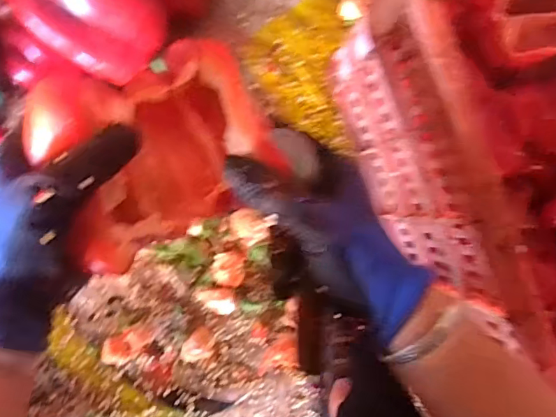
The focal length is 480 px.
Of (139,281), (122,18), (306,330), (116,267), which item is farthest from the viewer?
(139,281)

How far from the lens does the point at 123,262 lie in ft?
0.947

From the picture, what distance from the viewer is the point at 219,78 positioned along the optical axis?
1.047 ft

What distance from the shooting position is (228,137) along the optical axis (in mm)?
311

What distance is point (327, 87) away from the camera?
0.595 metres

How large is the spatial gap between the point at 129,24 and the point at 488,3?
0.344 m

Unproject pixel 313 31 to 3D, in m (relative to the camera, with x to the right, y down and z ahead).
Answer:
(0.043, -0.210, 0.594)

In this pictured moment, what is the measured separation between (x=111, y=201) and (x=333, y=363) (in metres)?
0.353

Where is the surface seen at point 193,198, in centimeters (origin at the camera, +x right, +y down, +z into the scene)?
(-6.1, -0.6, 34.4)

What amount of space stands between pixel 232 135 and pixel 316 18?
1.131 ft

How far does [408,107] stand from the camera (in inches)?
16.64

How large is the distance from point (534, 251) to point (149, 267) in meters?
0.427

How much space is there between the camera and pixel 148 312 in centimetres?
57.3

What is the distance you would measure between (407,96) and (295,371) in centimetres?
35.8

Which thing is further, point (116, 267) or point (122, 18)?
point (122, 18)

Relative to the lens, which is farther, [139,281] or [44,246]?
[139,281]

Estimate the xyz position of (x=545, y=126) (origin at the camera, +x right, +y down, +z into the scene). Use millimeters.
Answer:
(264, -79, 482)

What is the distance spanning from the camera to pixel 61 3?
1.528 ft

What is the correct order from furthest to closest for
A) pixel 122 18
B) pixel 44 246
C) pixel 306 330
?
pixel 122 18 → pixel 306 330 → pixel 44 246

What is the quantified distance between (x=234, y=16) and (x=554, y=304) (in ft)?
1.568

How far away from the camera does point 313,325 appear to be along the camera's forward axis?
33.4 cm
